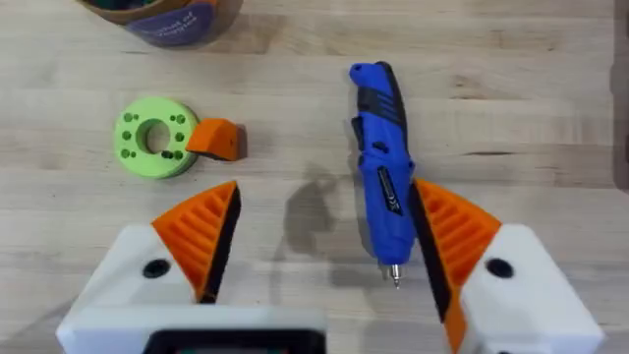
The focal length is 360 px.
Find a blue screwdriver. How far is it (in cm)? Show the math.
Pixel: (378, 124)
Edge pixels: (370, 64), (401, 263)
Apparent size = √((401 − 370)² + (263 − 64)²) = 201 px
Actual size ≈ 19.8 cm
Distance = focal length × actual size ÷ apparent size = 360 × 19.8 ÷ 201 = 35.5 cm
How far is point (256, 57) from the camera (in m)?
0.402
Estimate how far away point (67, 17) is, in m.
0.416
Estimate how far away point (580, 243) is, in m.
0.372
